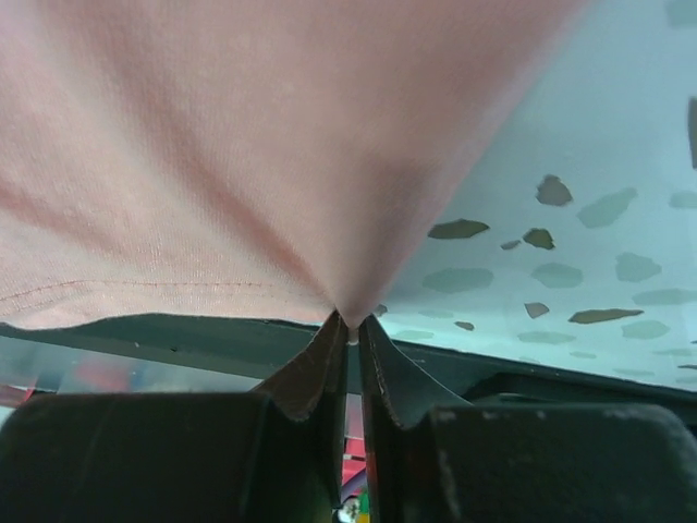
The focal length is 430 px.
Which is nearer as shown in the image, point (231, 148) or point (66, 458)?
point (66, 458)

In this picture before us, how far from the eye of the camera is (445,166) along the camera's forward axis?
76mm

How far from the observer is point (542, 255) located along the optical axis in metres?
0.10

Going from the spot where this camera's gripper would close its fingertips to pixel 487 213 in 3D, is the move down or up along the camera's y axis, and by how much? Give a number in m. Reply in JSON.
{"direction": "up", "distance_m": 0.030}

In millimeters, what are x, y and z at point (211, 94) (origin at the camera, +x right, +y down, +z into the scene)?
(-23, -28, 68)

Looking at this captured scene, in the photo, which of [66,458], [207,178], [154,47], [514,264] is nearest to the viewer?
[66,458]

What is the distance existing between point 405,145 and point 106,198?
0.228 feet

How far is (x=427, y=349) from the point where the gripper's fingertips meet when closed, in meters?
0.05

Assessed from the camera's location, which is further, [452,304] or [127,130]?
[452,304]

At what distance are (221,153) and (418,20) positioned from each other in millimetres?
43

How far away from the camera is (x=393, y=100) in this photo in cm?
6.6

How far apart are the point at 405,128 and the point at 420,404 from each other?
0.150ft

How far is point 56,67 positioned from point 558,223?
3.77 inches

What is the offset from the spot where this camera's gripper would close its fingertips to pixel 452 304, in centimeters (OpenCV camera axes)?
(3.2, -0.6, -1.0)

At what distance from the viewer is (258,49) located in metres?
0.06

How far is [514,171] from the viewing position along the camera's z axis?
0.08 metres

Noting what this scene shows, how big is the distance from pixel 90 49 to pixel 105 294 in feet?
0.30

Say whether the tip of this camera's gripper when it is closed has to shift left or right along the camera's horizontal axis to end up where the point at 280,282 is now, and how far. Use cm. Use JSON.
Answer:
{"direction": "left", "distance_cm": 2.1}

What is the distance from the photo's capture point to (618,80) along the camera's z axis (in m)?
0.06

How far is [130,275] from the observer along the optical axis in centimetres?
12.4

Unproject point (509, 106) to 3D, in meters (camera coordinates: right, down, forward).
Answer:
(0.022, -0.024, 0.063)

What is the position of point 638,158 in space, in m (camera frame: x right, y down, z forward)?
(0.047, -0.018, 0.070)

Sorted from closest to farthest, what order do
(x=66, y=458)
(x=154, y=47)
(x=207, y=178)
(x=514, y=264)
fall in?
(x=66, y=458) → (x=154, y=47) → (x=207, y=178) → (x=514, y=264)

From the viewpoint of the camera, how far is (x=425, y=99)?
0.212 feet

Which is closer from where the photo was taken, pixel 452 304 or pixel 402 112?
pixel 402 112

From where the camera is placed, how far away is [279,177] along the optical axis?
3.37 inches
